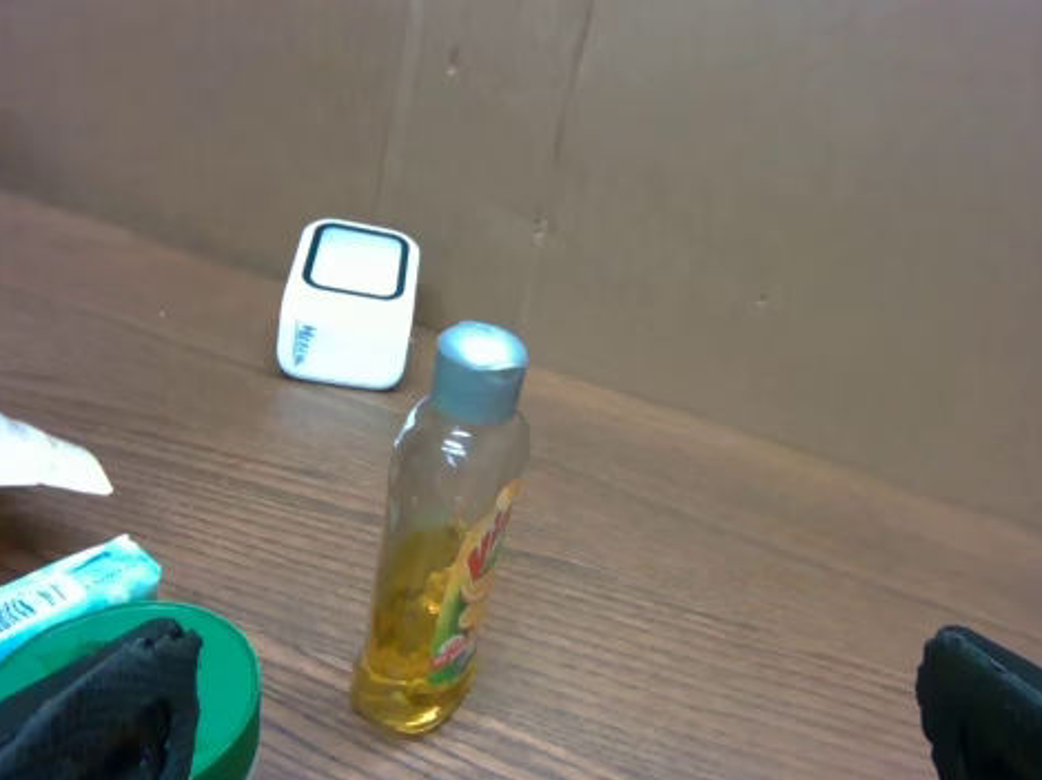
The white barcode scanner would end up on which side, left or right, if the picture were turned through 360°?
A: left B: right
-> A
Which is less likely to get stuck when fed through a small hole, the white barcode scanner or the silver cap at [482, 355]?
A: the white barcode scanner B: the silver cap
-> B
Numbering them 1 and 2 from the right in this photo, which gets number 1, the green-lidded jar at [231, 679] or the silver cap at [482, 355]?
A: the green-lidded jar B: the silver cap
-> B
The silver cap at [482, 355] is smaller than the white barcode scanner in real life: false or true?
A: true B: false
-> A
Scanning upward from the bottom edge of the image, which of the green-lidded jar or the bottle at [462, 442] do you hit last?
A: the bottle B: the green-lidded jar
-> A
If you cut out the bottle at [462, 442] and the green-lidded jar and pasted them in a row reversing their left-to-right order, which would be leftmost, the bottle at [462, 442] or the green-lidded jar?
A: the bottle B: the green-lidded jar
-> A
